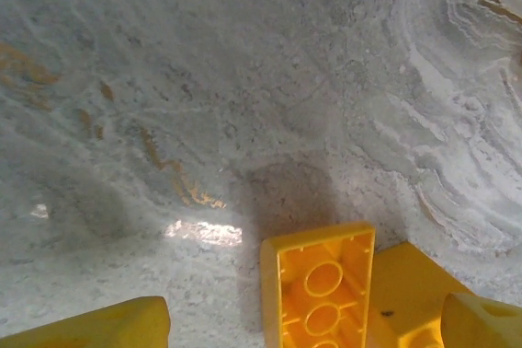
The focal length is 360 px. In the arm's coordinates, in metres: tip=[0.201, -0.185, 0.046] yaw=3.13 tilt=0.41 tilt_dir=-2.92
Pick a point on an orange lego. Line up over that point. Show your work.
Orange lego: pixel (315, 271)
Spot straight below the gripper: (280, 277)
Offset right in the picture ≈ 0.012 m
Offset up in the picture ≈ 0.000 m
Picture right, in the arm's axes = (cos(yaw), sin(yaw)) = (cos(3.13), sin(3.13)) = (-1.000, 0.012)
Picture up, in the arm's axes = (-sin(yaw), cos(yaw)) = (-0.012, -1.000)
Move = offset right * picture right + offset up * picture up = 0.012 * (-1.000, 0.012) + 0.000 * (-0.012, -1.000) = (-0.012, 0.000) m
New position = tip + move = (0.201, -0.185) + (-0.012, 0.000) = (0.189, -0.185) m
Length of the move = sqrt((-0.012)^2 + 0.000^2) = 0.012 m
Lined up already (within 0.02 m)? 0.012 < 0.02, so yes
